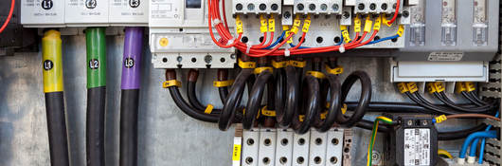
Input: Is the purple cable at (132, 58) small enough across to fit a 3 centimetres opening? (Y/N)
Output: Y
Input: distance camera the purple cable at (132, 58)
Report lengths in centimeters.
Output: The camera is 62.3 centimetres from the purple cable at (132, 58).
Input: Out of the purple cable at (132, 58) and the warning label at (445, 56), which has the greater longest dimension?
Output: Larger one: the purple cable.
